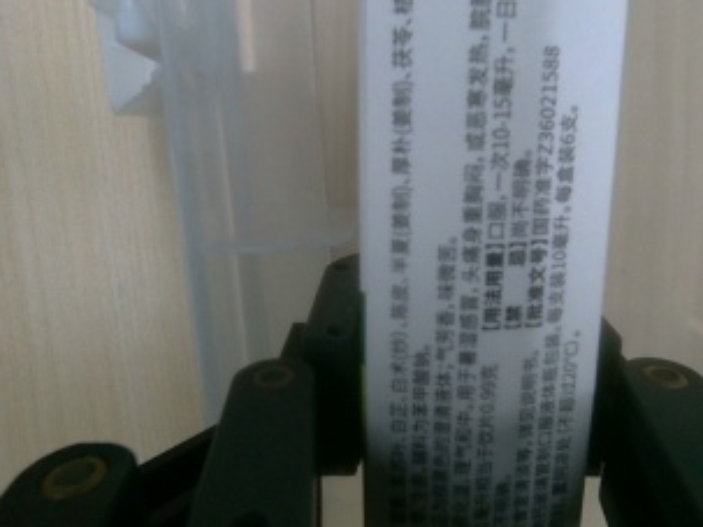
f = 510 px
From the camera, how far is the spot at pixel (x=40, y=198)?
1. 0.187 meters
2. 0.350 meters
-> 1
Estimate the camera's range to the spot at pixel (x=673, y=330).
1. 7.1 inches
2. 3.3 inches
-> 1
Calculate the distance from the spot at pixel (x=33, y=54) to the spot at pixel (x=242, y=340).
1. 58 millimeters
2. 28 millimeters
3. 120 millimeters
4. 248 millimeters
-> 3
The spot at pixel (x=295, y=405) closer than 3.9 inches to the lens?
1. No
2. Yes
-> 2
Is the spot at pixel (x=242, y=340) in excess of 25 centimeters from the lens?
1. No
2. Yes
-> 1
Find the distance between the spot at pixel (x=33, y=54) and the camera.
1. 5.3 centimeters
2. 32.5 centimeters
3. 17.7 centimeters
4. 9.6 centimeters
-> 3
